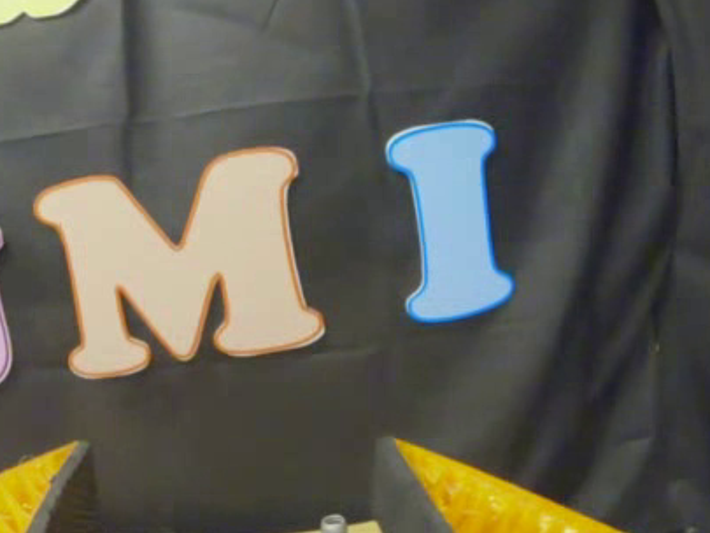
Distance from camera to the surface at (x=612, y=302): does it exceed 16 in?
yes
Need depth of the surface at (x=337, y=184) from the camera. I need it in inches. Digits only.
30.3
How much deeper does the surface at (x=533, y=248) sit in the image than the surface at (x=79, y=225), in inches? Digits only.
4.3
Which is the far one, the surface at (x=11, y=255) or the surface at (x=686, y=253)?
surface at (x=686, y=253)
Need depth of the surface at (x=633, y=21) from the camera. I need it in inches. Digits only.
32.4
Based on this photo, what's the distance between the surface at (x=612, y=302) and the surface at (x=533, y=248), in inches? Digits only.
7.4
